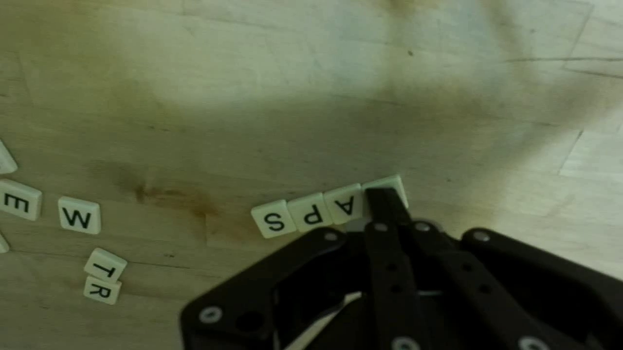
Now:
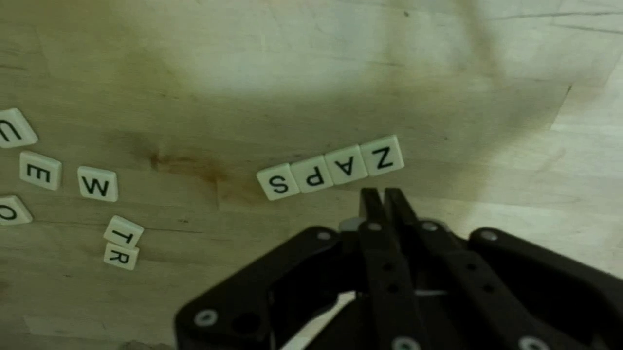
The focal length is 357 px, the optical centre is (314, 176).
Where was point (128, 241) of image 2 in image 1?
[110, 275]
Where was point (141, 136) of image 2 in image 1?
[127, 168]
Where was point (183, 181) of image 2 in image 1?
[170, 215]
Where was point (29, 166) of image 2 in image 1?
[7, 195]
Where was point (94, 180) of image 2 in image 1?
[76, 211]
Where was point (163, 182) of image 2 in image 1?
[149, 215]
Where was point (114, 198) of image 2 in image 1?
[96, 230]
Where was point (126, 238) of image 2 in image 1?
[108, 272]
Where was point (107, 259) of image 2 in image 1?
[87, 293]
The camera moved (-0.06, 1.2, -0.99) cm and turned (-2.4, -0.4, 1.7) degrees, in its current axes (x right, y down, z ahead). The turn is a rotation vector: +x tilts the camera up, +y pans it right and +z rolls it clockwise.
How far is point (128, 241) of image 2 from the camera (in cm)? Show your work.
Match in image 1: (110, 275)
Lens distortion: small
With the camera's turn undone = (110, 275) rotated by (2.4, 0.4, -1.7) degrees = (118, 265)
Disparity in y = 265 − 241 = 24 px
Pixels from centre = 265 − 176 = 89 px
Depth = (focal length × move down − pixels from centre × move ahead) / disparity = (357 × 1.2 − 89 × (-0.99)) / 24 = (428.4 − (-88.11)) / 24 = 516.51 / 24 = 21.5 cm
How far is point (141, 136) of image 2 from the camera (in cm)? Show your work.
Match in image 1: (127, 168)
Lens distortion: small
With the camera's turn undone = (127, 168) rotated by (2.4, 0.4, -1.7) degrees = (130, 159)
Disparity in y = 159 − 136 = 23 px
Pixels from centre = 159 − 176 = -17 px
Depth = (focal length × move down − pixels from centre × move ahead) / disparity = (357 × 1.2 − (-17) × (-0.99)) / 23 = (428.4 − 16.83) / 23 = 411.57 / 23 = 17.9 cm
